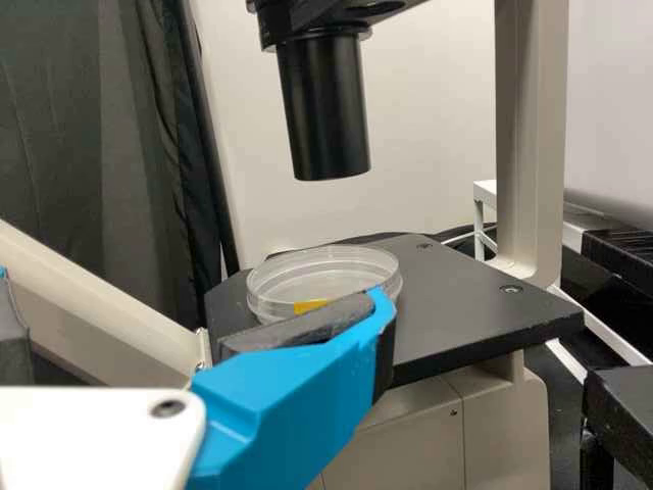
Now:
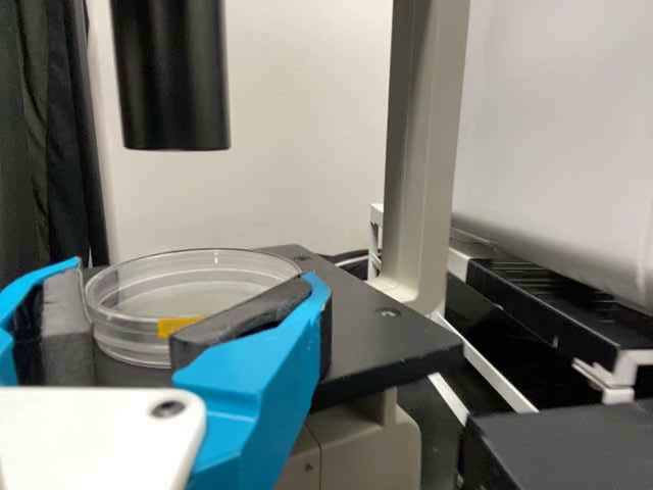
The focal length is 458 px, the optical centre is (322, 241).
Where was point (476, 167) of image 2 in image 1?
[585, 143]
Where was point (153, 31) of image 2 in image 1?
[314, 94]
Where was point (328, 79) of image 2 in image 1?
[419, 62]
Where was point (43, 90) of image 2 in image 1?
[172, 114]
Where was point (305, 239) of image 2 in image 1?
[409, 221]
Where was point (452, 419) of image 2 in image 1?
[574, 381]
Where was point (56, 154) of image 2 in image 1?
[188, 168]
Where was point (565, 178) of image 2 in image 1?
out of view
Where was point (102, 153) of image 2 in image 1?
[223, 162]
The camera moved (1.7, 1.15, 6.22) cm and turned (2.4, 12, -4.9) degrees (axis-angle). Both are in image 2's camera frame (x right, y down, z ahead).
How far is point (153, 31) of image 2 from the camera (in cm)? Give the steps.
Same point in image 1: (314, 94)
Lens distortion: small
Without the rotation = (314, 94) rotated by (-2.4, -12, 4.9) degrees = (229, 108)
Shift in y = 108 - 31 = 77 px
Pixels from centre = 108 - 241 = -133 px
Depth = (focal length * move down - pixels from centre * move ahead) / shift = (458 * 1.15 - (-133) * 6.22) / 77 = (526.7 - (-827.26)) / 77 = 1353.96 / 77 = 17.6 cm
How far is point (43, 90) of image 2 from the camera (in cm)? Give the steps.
Same point in image 1: (172, 114)
Lens distortion: small
Without the rotation = (172, 114) rotated by (-2.4, -12, 4.9) degrees = (71, 106)
Shift in x = 71 - 43 = 28 px
Pixels from centre = 71 - 322 = -251 px
Depth = (focal length * move right - pixels from centre * move ahead) / shift = (458 * 1.7 - (-251) * 6.22) / 28 = (778.6 - (-1561.22)) / 28 = 2339.82 / 28 = 83.6 cm
